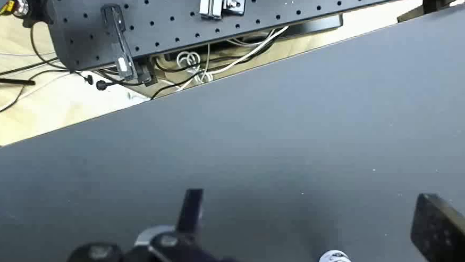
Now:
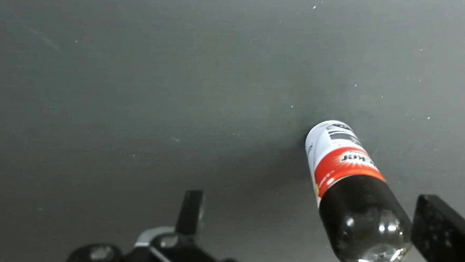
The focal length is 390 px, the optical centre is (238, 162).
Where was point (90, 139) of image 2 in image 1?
out of view
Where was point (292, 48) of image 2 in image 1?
[296, 217]
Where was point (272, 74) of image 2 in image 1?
[288, 233]
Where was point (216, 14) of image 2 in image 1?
[247, 210]
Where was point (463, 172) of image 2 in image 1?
[418, 260]
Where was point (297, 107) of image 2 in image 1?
[308, 248]
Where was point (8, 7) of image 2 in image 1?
[124, 235]
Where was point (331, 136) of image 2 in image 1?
out of view
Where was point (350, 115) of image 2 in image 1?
[340, 244]
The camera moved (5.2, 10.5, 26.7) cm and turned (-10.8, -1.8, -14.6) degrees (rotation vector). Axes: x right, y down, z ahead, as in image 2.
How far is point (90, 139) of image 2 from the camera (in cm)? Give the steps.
Match in image 1: out of view, so can't triangulate
Depth ≈ 43.4 cm
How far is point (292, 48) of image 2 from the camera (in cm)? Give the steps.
Match in image 1: (296, 217)
Lens distortion: small
Without the rotation = (296, 217) rotated by (10.8, 1.8, 14.6) degrees = (301, 158)
Disparity in y = 158 − 48 = 110 px
Pixels from centre = 158 − 162 = -4 px
Depth = (focal length × move down − pixels from centre × move ahead) ÷ disparity = (390 × 10.5 − (-4) × 26.7) ÷ 110 = (4095 − (-106.8)) ÷ 110 = 4201.8 ÷ 110 = 38.2 cm
